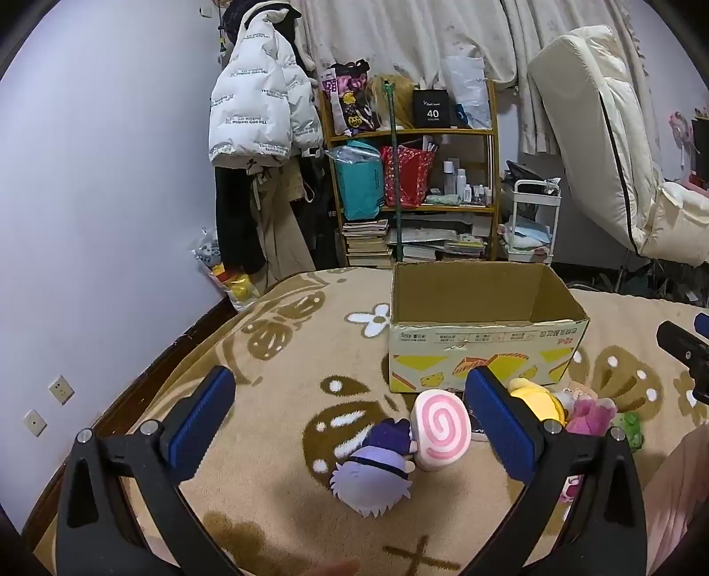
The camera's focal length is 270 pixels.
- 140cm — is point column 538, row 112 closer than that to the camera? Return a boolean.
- true
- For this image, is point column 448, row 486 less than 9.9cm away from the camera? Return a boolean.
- false
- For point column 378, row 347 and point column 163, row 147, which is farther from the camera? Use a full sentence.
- Ranking point column 378, row 347 and point column 163, row 147 by depth, the farther comes out as point column 163, row 147.
